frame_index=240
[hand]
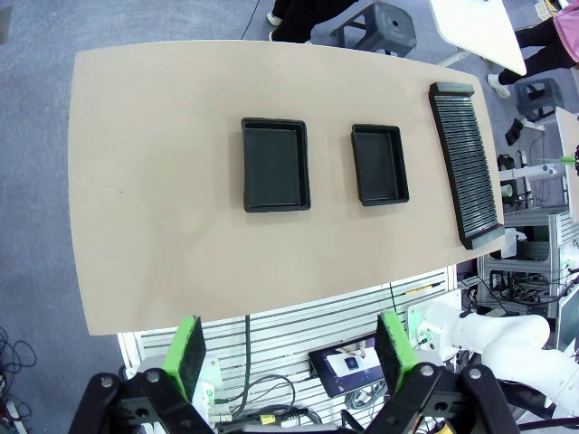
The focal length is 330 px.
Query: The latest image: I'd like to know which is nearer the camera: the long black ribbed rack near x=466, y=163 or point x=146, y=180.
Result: point x=146, y=180
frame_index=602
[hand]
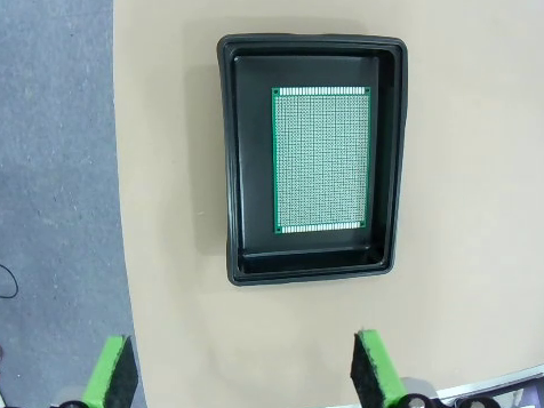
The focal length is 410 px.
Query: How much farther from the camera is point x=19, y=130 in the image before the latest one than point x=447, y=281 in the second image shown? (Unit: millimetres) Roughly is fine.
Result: 750 millimetres
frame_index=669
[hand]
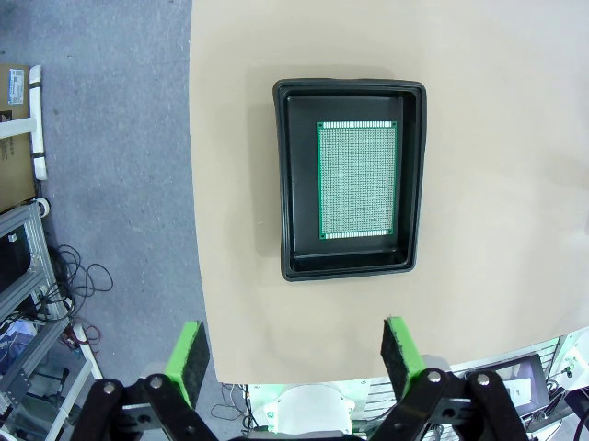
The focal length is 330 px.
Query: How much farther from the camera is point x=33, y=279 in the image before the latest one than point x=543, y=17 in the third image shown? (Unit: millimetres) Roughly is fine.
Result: 977 millimetres
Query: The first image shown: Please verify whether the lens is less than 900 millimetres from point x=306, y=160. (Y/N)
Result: Y
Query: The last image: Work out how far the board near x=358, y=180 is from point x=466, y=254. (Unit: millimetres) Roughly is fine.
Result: approx. 171 millimetres
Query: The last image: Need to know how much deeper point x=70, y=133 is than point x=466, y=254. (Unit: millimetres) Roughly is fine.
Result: approx. 701 millimetres
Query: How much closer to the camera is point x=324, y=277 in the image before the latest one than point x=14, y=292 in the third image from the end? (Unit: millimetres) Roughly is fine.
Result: 796 millimetres
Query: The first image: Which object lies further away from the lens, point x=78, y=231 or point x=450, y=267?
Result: point x=450, y=267
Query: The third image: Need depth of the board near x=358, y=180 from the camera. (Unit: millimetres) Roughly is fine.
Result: approx. 325 millimetres
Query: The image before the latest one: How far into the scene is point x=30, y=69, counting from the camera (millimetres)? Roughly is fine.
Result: approx. 1020 millimetres
